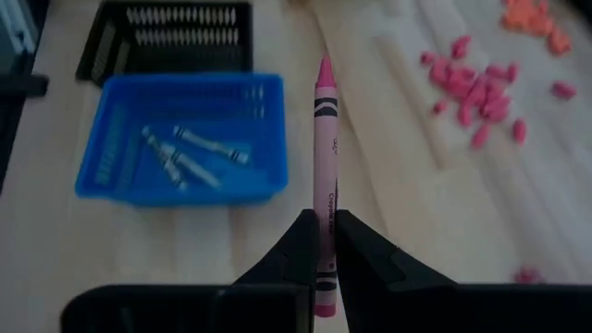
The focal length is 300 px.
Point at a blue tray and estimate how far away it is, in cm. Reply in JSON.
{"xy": [225, 105], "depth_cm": 29.2}
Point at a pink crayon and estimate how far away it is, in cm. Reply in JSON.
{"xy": [326, 92], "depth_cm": 10.4}
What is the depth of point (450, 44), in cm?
38.9
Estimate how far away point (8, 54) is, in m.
0.333
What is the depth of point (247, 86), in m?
0.275
